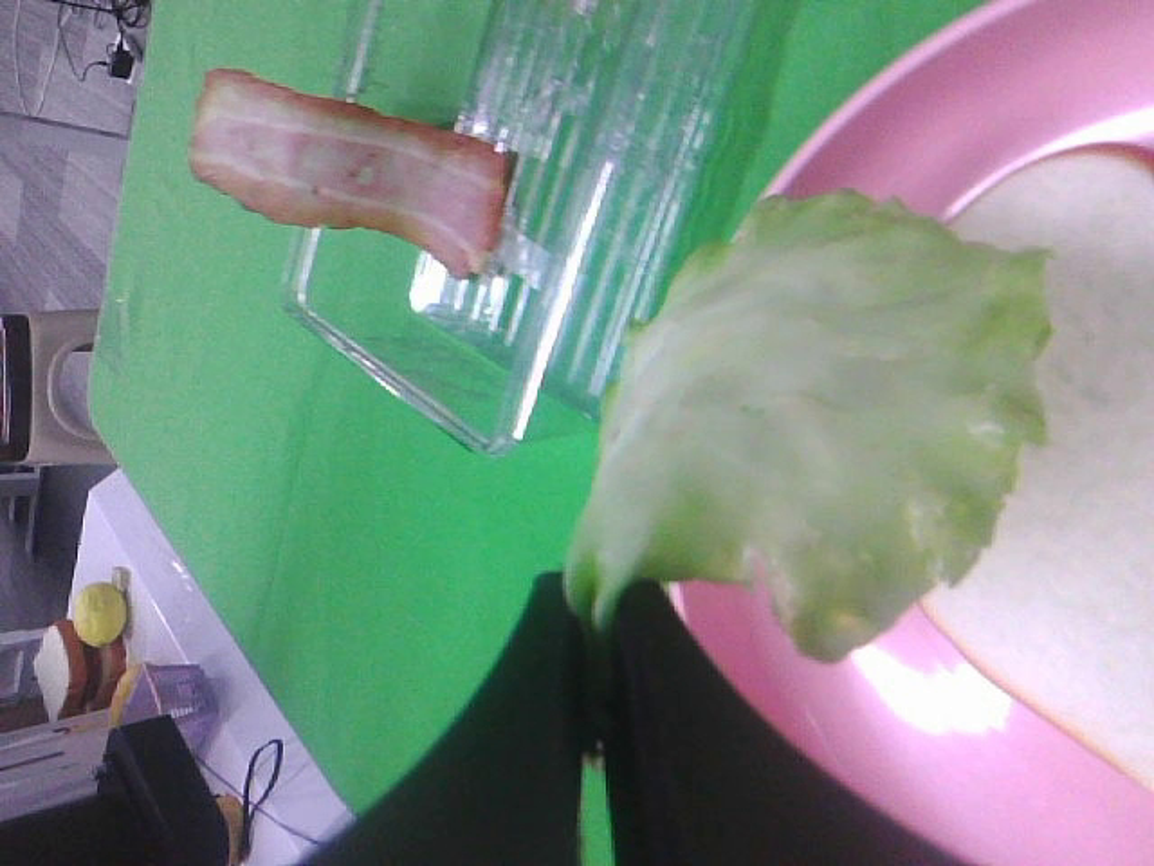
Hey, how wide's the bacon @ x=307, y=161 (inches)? approx. 1.7 inches
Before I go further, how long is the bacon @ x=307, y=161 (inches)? approx. 4.3 inches
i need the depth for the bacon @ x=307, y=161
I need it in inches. approx. 12.1 inches
